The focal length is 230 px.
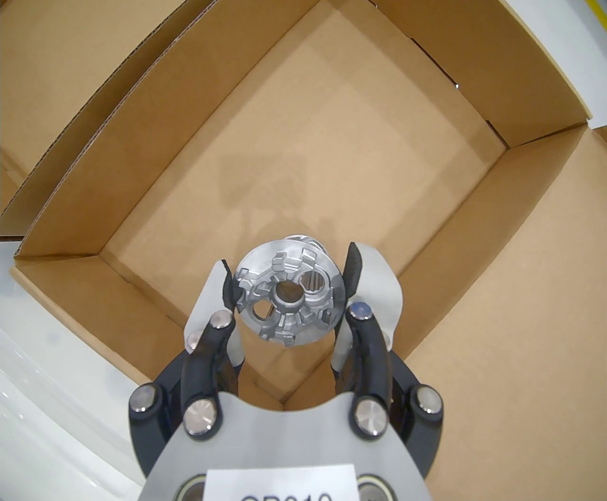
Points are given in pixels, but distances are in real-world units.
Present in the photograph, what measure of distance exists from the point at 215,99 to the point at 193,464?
20.4cm

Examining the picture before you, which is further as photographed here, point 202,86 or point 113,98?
point 202,86

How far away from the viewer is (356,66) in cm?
18.0

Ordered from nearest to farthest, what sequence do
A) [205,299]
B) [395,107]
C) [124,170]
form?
[205,299]
[124,170]
[395,107]

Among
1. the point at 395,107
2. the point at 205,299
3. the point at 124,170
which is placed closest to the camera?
the point at 205,299

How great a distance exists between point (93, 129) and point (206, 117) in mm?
79

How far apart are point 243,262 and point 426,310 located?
128 millimetres

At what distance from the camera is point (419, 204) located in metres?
0.196

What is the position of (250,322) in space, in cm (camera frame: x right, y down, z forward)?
(-2.5, 3.9, 12.1)

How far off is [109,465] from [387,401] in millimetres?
299

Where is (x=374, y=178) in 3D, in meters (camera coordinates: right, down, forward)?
(0.066, -0.060, 0.191)

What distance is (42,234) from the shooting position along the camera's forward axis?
0.124 meters

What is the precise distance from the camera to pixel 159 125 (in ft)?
0.467

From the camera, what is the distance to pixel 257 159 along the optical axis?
7.21 inches

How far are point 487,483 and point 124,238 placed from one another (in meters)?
0.321

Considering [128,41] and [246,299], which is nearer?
[246,299]

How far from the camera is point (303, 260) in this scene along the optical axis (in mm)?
112

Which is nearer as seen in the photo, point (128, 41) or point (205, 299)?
point (205, 299)

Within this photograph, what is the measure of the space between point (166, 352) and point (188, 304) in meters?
0.045

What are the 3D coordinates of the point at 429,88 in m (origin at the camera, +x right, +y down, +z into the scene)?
(0.115, -0.140, 0.185)

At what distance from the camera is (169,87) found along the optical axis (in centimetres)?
12.8

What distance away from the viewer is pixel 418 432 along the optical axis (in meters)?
0.061

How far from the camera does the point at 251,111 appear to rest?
17.8 cm
